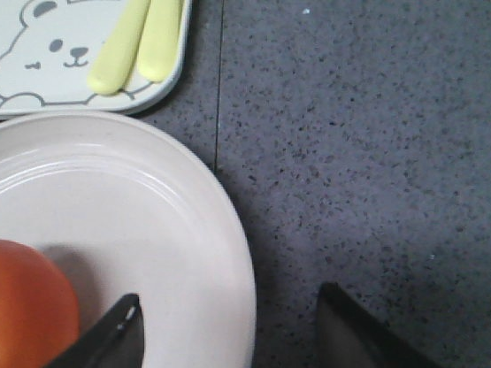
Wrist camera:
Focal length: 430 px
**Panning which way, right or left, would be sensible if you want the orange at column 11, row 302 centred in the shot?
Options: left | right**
left

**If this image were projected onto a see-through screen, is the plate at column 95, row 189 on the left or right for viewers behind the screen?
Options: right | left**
right

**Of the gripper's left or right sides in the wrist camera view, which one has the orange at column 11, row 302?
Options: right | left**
left

